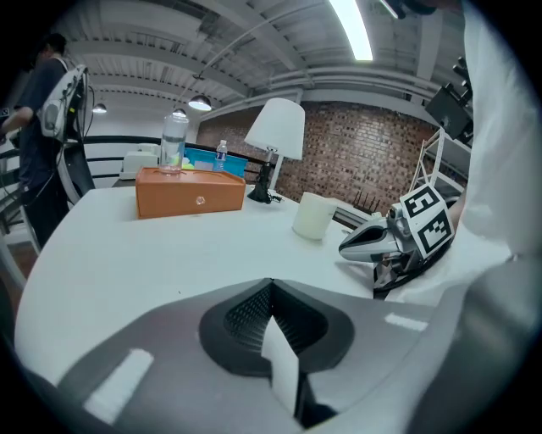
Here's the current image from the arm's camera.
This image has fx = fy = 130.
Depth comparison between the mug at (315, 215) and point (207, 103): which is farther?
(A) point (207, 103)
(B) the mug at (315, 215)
(A)
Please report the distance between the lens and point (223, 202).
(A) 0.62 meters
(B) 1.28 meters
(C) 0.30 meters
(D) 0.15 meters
(C)
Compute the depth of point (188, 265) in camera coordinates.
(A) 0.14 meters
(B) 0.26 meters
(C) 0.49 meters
(A)
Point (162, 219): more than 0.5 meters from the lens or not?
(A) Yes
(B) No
(B)
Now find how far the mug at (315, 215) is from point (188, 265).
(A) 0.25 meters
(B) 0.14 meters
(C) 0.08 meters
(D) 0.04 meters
(A)
